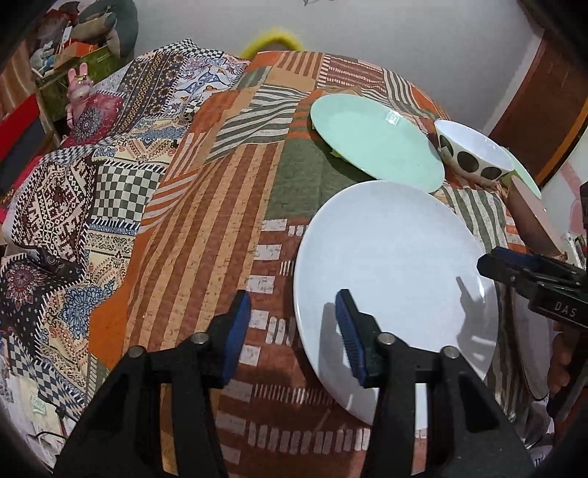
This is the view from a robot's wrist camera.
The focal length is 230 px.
1. Who's closer to the camera, the white plate at (397, 279) or the spot at (325, 408)? If something is missing from the image, reply unknown.
the spot at (325, 408)
2. Point to a green plate. If something is missing from the image, reply unknown.
(375, 140)
3. Find a patterned cloth and give the pixel. If something is missing from the image, reply unknown.
(206, 228)
4. What is the depth value of the spot at (201, 260)?
16.6 cm
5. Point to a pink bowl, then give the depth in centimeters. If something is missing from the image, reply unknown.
unknown
